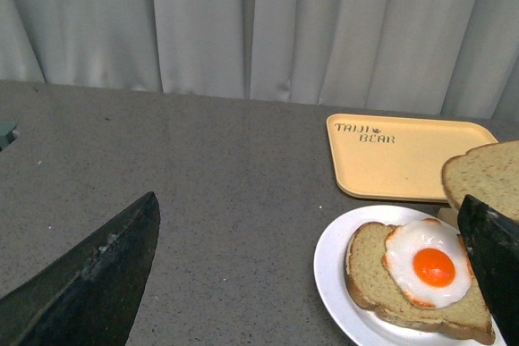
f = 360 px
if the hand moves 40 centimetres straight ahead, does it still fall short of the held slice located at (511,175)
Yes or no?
no
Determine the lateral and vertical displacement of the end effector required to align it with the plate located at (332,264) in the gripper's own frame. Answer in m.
To line the gripper up with the plate located at (332,264) in its own frame, it should move 0.055 metres right and 0.248 metres down.
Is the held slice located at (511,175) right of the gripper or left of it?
For the held slice located at (511,175), it's right.
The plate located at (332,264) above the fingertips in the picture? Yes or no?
No.
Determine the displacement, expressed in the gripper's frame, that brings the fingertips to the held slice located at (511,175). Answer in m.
It's 0.218 metres right, 0.132 metres down and 0.198 metres forward in the gripper's frame.
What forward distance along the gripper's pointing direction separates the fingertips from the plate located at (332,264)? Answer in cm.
19.3 centimetres from the fingertips.
